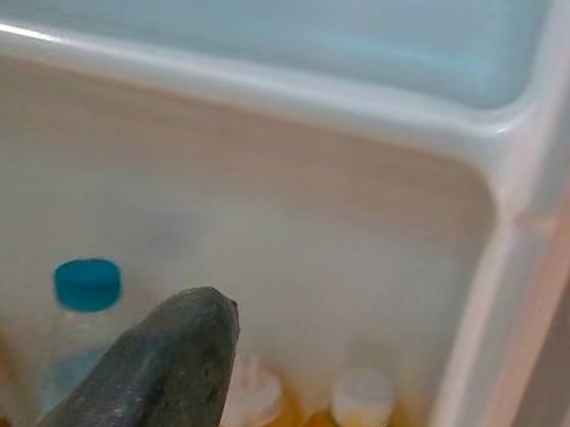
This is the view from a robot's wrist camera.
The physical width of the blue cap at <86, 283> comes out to 0.030 meters.
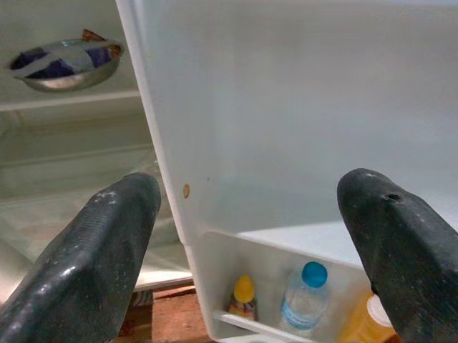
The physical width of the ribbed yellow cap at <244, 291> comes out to 0.029 meters.
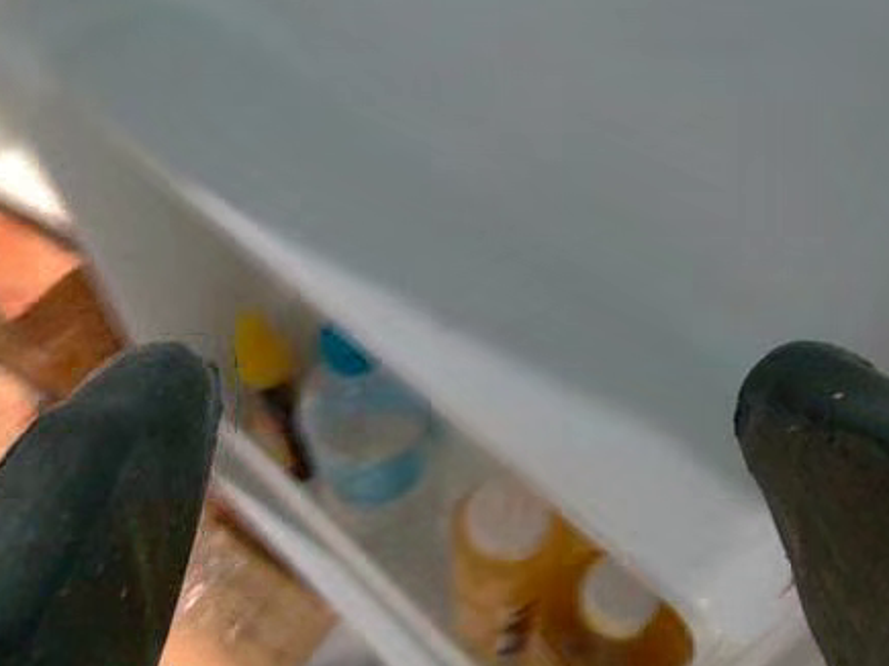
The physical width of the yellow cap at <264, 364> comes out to 0.031 meters.
